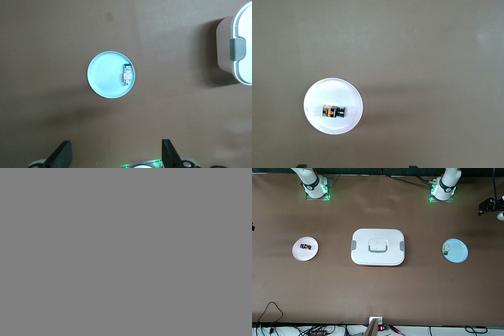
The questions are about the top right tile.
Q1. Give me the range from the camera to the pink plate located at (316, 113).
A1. ~55.8 centimetres.

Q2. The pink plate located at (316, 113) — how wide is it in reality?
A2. ~18.6 centimetres.

